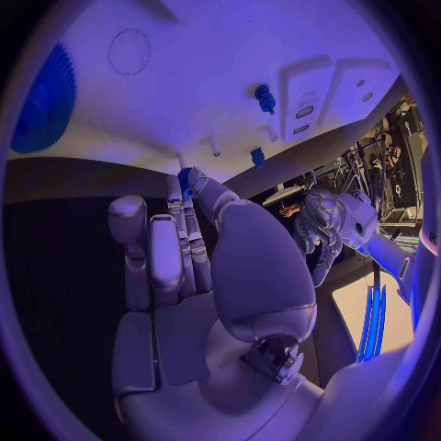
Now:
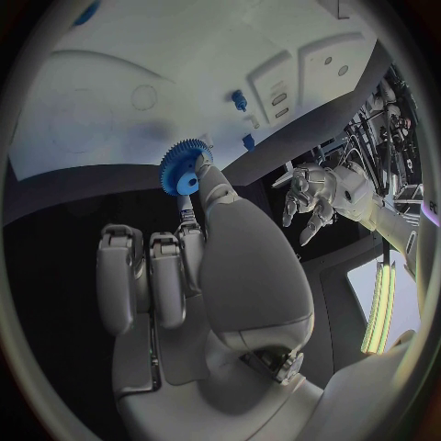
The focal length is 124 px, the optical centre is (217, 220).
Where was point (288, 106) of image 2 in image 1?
[309, 122]
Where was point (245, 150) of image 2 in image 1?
[252, 164]
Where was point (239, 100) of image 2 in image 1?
[266, 98]
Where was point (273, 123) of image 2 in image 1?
[288, 139]
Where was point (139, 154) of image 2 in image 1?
[119, 148]
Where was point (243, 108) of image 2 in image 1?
[270, 110]
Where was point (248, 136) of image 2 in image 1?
[258, 149]
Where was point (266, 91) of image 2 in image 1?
[297, 98]
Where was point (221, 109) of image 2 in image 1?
[240, 106]
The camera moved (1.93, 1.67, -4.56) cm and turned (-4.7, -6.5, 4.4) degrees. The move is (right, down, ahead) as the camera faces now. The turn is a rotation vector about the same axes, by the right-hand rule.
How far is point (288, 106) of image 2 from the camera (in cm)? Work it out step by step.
Match in image 1: (309, 122)
Lens distortion: too large to triangulate
Estimated depth ~ 14.4 cm
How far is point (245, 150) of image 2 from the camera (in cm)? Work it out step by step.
Match in image 1: (252, 164)
Lens distortion: too large to triangulate
Estimated depth ~ 26.9 cm
